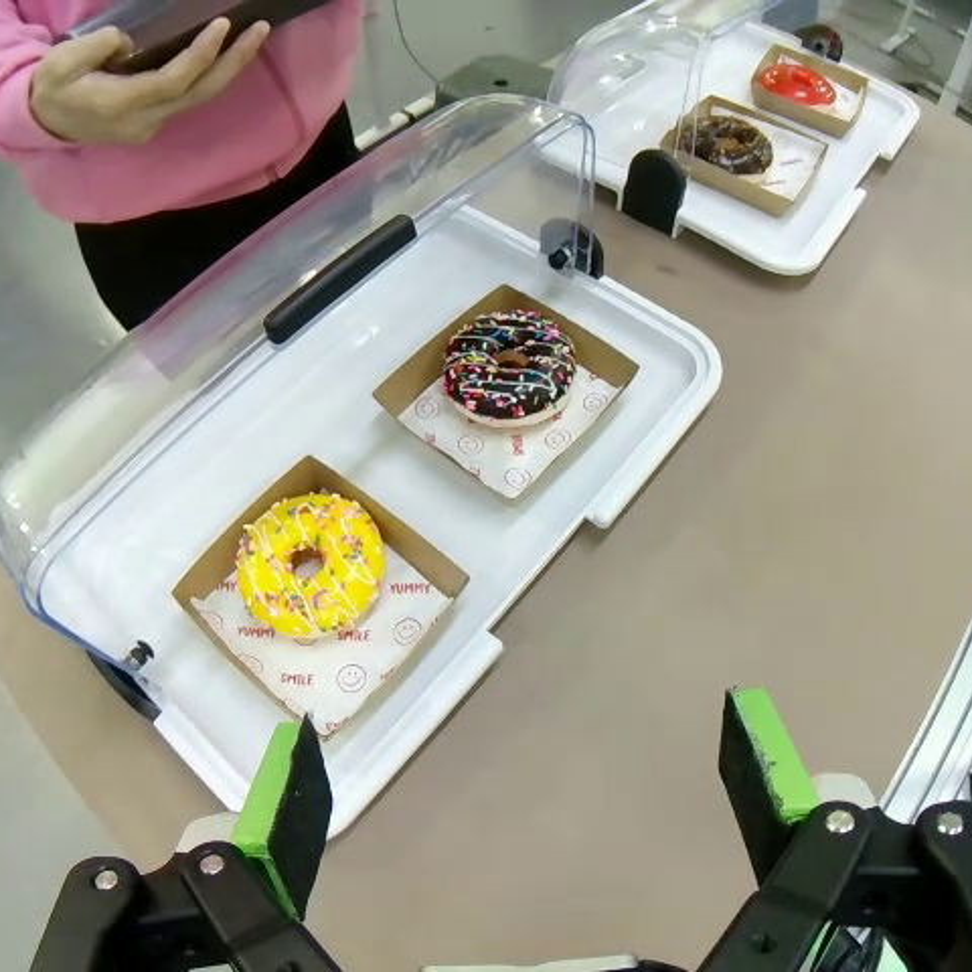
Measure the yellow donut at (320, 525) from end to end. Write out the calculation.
Real size ≈ 9.2 cm
Opposite edges: (237, 565), (383, 565)
Apparent size = 383 − 237 = 146 px
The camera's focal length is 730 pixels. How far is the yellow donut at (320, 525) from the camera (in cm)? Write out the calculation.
Distance from the camera = focal length × real size / apparent size = 730 × 9.2 / 146 = 46.0 cm
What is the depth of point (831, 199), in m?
0.638
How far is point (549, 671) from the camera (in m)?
0.439
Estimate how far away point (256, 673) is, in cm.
41.1
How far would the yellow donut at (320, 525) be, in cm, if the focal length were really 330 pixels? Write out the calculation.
Distance from the camera = focal length × real size / apparent size = 330 × 9.2 / 146 = 20.8 cm
